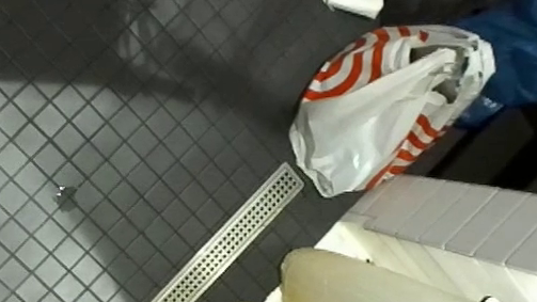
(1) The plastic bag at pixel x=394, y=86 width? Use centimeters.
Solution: About 24.3 cm across.
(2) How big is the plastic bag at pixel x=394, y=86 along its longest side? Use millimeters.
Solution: Probably 375 mm.
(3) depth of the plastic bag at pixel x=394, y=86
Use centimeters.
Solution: Estimated at 139.4 cm.
